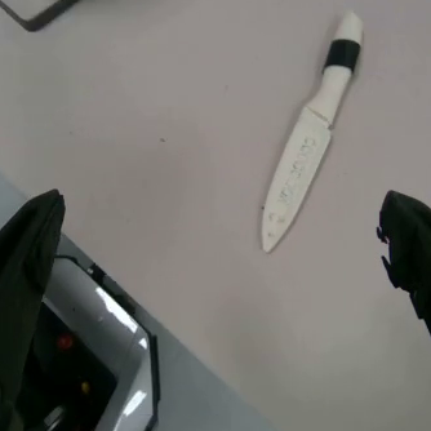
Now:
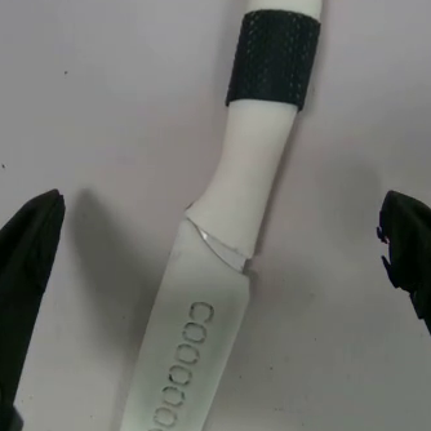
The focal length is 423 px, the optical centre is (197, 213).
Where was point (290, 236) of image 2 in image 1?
[349, 113]
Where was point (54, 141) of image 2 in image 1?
[257, 70]
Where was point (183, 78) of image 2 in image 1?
[310, 54]
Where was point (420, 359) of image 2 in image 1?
[405, 165]
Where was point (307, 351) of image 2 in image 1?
[356, 159]
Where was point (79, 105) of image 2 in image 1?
[269, 59]
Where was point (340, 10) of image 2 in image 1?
[369, 38]
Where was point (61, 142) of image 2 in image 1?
[260, 71]
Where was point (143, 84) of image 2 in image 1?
[294, 54]
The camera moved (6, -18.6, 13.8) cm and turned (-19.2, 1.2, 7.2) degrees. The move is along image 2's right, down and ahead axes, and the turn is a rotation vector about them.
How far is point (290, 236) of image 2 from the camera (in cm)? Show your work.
Match in image 1: (349, 113)
Lens distortion: small
Without the rotation = (349, 113) rotated by (19.2, -1.2, -7.2) degrees = (337, -77)
Parallax in y = -77 - 236 = -313 px
Pixels from centre = -77 - 213 = -290 px
Depth = (focal length × move down - pixels from centre × move ahead) / parallax = (423 × (-18.6) - (-290) × 13.8) / (-313) = (-7867.8 - (-4002)) / (-313) = -3865.8 / (-313) = 12.4 cm
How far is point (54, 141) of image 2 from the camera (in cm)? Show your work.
Match in image 1: (257, 70)
Lens distortion: small
Without the rotation = (257, 70) rotated by (19.2, -1.2, -7.2) degrees = (227, -123)
Parallax in y = -123 - 141 = -264 px
Pixels from centre = -123 - 213 = -336 px
Depth = (focal length × move down - pixels from centre × move ahead) / parallax = (423 × (-18.6) - (-336) × 13.8) / (-264) = (-7867.8 - (-4636.8)) / (-264) = -3231 / (-264) = 12.2 cm
